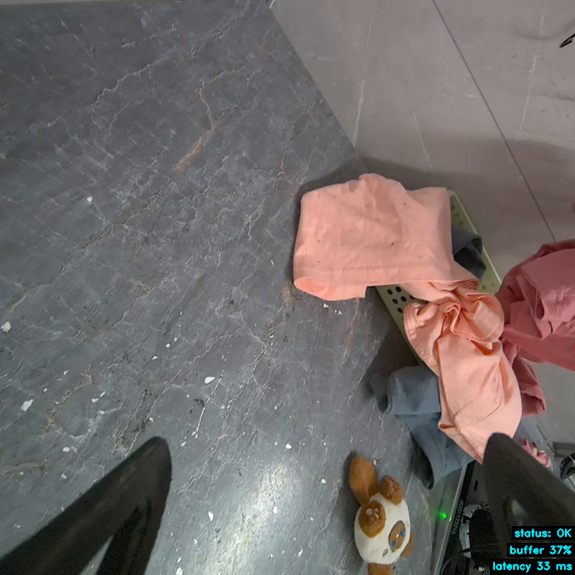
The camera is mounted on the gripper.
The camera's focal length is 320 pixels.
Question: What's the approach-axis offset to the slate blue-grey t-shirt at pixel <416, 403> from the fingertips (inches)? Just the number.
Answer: 8.3

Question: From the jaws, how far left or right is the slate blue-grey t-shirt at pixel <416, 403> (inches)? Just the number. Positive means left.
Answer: -4.2

